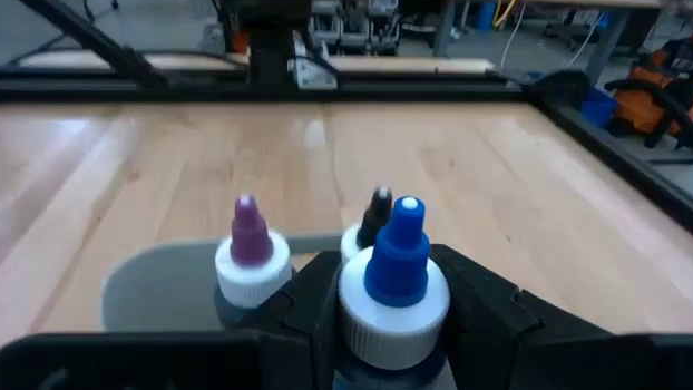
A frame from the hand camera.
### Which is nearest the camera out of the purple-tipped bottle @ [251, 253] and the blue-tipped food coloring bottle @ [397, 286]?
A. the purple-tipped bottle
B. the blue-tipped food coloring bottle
B

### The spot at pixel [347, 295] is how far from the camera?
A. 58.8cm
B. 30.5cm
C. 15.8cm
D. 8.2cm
D

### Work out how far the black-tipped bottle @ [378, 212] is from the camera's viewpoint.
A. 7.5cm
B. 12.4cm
B

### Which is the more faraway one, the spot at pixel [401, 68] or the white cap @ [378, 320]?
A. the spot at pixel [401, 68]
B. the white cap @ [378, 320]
A

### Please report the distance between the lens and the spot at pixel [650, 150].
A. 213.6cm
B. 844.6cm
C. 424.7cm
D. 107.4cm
A

